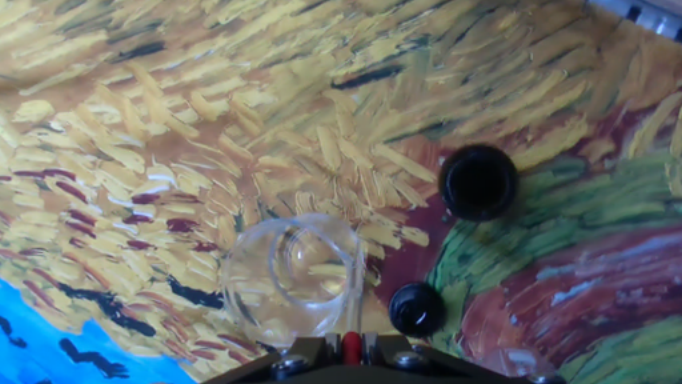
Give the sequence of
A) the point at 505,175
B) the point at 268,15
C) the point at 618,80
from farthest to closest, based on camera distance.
1. the point at 268,15
2. the point at 618,80
3. the point at 505,175

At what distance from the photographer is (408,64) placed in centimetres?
48.7

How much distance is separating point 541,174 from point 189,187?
29.3 cm

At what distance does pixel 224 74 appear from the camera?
512 mm

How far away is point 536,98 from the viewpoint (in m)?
0.47

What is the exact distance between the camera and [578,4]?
0.46 metres

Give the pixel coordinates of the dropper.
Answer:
(350,342)

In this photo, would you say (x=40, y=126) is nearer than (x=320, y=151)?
No

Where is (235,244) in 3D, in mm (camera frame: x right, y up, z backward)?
(-90, -44, -515)

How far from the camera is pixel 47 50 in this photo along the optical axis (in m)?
0.54

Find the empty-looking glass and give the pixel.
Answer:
(293, 275)

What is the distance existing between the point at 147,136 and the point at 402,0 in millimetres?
246

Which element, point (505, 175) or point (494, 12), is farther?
point (494, 12)

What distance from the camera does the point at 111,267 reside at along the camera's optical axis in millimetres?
537

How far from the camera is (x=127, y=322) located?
535mm

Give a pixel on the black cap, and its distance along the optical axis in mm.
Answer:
[417, 307], 475 mm

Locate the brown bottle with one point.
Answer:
(477,183)

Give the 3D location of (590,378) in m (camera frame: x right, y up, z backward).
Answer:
(0.196, -0.146, -0.472)

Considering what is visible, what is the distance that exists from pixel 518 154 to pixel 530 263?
0.09m

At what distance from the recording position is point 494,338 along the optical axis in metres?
0.48

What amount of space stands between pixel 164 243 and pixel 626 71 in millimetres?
403
